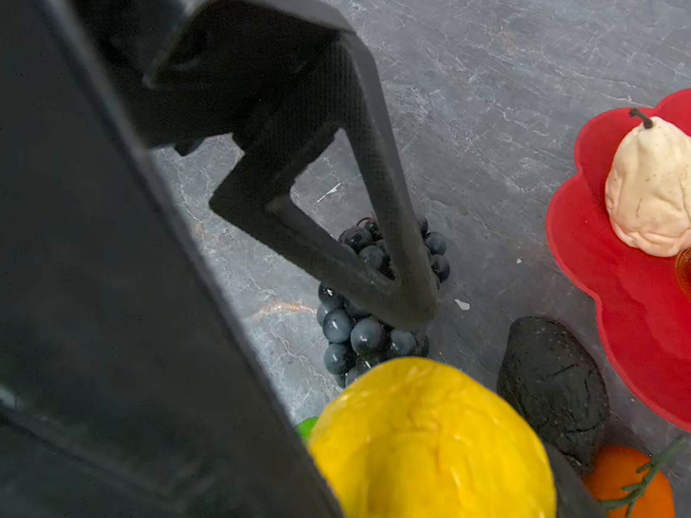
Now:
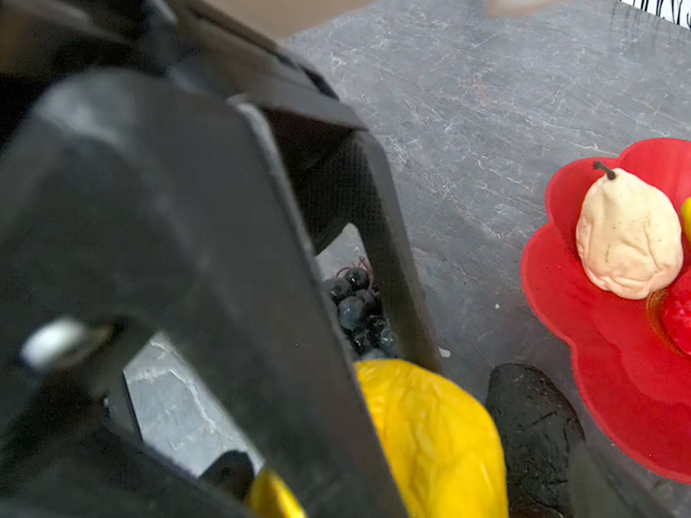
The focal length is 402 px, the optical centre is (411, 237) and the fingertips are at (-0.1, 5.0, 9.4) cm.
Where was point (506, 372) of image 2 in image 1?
[527, 325]
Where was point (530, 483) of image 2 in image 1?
[548, 431]
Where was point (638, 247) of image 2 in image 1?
[672, 201]
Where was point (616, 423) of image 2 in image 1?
[638, 378]
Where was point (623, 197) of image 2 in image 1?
[660, 148]
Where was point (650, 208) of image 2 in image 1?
[688, 160]
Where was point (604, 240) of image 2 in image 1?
[635, 194]
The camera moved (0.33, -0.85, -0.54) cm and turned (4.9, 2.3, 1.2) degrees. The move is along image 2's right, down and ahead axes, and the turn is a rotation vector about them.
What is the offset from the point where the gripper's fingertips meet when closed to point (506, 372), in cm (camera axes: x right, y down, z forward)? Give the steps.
Match in image 1: (527, 325)
Lens distortion: small, but non-square pixels can throw off triangulation
Depth ≈ 23.9 cm
Right of the camera ≈ 5.7 cm
Down from the camera ≈ 7.6 cm
Offset = (right, down, depth) − fingertips = (5.7, 7.6, 23.9) − (-0.1, 5.0, 9.4) = (5.8, 2.6, 14.5) cm
Between the fingers? no
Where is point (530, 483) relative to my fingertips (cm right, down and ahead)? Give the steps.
Match in image 1: (548, 431)
Lens distortion: small, but non-square pixels can throw off triangulation
Depth ≈ 19.2 cm
Right of the camera ≈ 5.7 cm
Down from the camera ≈ 11.1 cm
Offset = (right, down, depth) − fingertips = (5.7, 11.1, 19.2) − (-0.1, 5.0, 9.4) = (5.8, 6.1, 9.8) cm
Between the fingers? no
